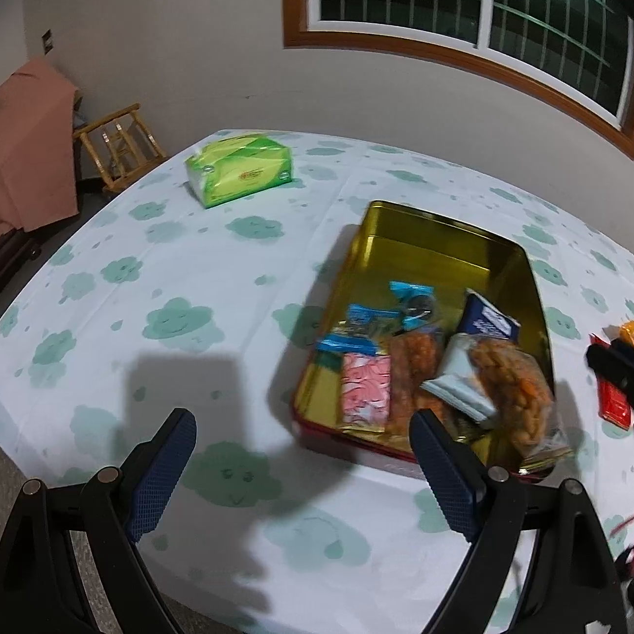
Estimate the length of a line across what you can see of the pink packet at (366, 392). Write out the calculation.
Physical size ~ 3.2 cm
Opposite edges: (341, 391), (389, 394)
Apparent size = sqrt((389 - 341)**2 + (394 - 391)**2) = 48 px
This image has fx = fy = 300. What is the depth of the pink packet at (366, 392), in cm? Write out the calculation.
Distance from the camera = focal length * physical size / apparent size = 300 * 3.2 / 48 = 20.0 cm
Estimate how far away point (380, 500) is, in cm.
16.9
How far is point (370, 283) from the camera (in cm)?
27.9
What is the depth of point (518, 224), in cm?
36.2
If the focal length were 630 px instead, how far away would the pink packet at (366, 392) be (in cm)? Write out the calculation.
Distance from the camera = focal length * physical size / apparent size = 630 * 3.2 / 48 = 42.0 cm
